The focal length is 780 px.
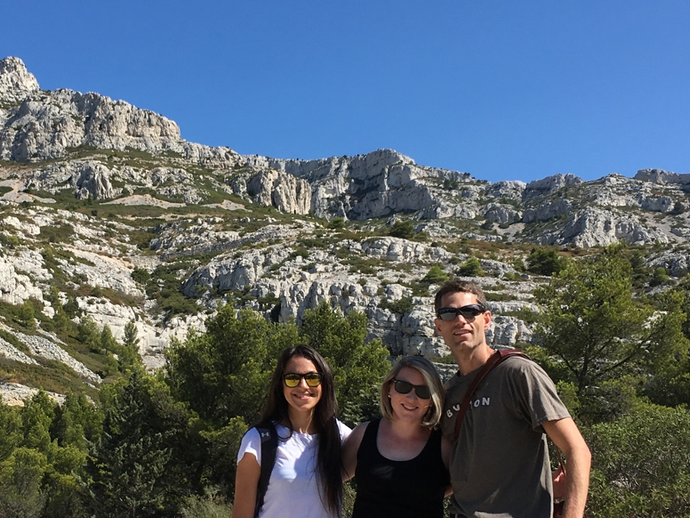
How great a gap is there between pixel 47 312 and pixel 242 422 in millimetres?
50840

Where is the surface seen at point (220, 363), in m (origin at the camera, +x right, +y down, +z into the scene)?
(-2.97, 2.50, 18.09)

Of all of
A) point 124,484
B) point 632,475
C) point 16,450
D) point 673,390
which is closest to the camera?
point 632,475

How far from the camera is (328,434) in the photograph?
2.91 meters

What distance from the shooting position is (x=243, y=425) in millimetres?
16837

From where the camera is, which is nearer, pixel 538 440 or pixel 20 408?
pixel 538 440

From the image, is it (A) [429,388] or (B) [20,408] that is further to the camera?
(B) [20,408]

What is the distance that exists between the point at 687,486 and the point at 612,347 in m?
8.59

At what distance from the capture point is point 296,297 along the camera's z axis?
65.1 metres

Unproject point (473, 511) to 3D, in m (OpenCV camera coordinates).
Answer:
(0.42, 0.86, 2.68)

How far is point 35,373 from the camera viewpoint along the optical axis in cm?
4701

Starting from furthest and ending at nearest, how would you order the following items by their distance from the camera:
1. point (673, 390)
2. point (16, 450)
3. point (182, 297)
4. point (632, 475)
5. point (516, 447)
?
point (182, 297), point (16, 450), point (673, 390), point (632, 475), point (516, 447)

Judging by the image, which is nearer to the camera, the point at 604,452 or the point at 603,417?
the point at 604,452

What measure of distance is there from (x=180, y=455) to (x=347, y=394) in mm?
4138

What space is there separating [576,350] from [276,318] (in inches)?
1799

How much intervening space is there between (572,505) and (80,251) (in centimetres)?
7829

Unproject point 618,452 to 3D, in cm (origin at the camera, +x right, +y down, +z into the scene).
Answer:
(383, 281, 1178)

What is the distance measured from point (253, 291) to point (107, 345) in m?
13.8

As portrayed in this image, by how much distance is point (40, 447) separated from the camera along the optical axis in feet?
92.1

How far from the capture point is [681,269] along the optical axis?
6890 cm

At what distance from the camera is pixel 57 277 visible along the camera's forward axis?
6860 cm

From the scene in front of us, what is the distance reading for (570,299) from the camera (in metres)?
20.1

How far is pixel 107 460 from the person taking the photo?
1641 centimetres
